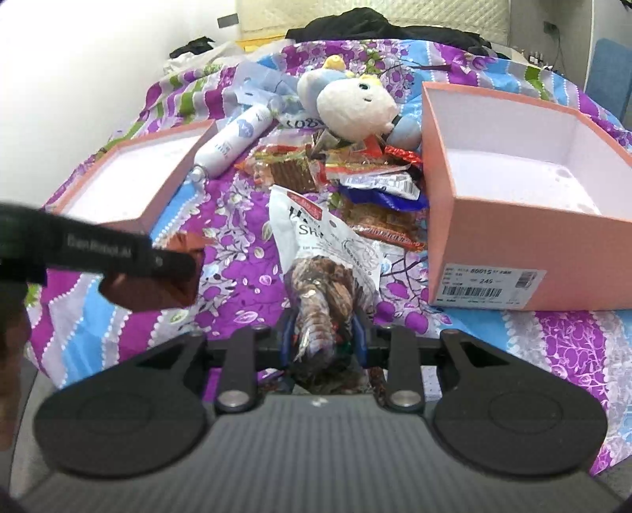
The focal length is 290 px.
Give me the depth of pixel column 481, row 31. Roughly is fine. Reply in plain English.
About 52 inches.
how far between pixel column 266, row 362 and pixel column 481, row 31
Roughly is fine. Reply in plain English.
Somewhere around 85 inches.
Tell me if pixel column 406, row 365 is farther away than pixel column 361, row 341. Return a boolean.
false
Estimate the real-world distance between pixel column 142, row 95 and pixel column 361, row 341. Roughly is fine. Reply in plain English.
~78 inches
Which is nearer to the camera, would you say: pixel column 142, row 95 or pixel column 490, row 141? Reply in plain English.
Pixel column 490, row 141 is nearer.
If you measured from the camera, would pixel column 371, row 130 or pixel column 266, row 362 be closer? Reply in plain English.
Pixel column 266, row 362 is in front.
